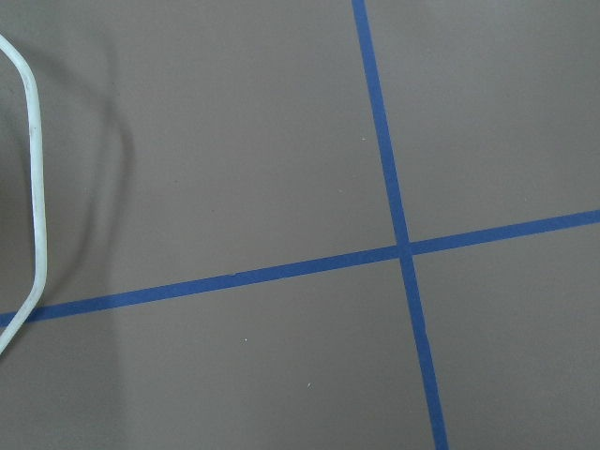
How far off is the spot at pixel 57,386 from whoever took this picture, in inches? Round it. 13 inches.
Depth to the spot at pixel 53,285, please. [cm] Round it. 33 centimetres.
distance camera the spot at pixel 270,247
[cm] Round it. 33 centimetres.
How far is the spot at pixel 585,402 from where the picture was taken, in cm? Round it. 34 centimetres.
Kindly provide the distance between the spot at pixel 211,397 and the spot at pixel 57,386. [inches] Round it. 5 inches.
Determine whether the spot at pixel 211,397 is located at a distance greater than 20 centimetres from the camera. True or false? True.
